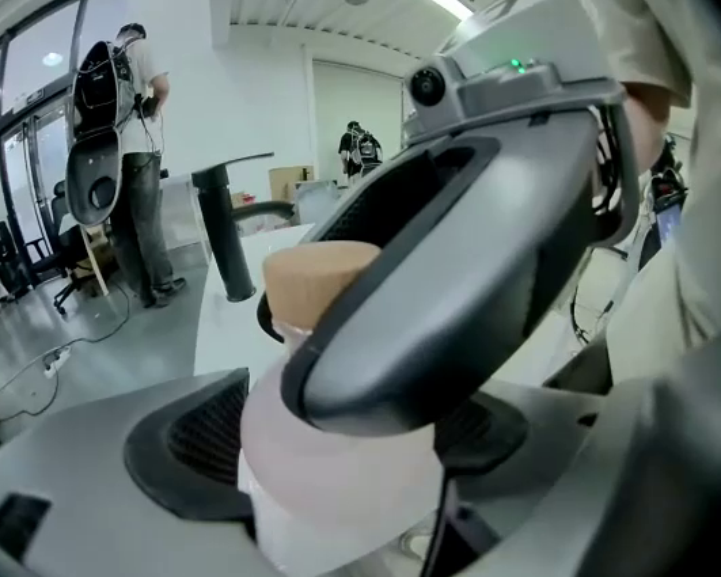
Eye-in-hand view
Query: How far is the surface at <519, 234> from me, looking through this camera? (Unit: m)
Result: 0.11 meters
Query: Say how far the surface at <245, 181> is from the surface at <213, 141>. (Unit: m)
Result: 0.64 meters
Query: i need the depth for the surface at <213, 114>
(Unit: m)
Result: 1.55 meters
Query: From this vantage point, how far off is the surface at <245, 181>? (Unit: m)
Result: 2.19 meters
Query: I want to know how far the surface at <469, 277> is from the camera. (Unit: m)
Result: 0.11 meters
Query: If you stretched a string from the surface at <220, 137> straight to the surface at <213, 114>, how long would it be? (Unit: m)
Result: 0.31 meters
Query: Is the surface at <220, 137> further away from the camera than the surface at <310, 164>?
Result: No
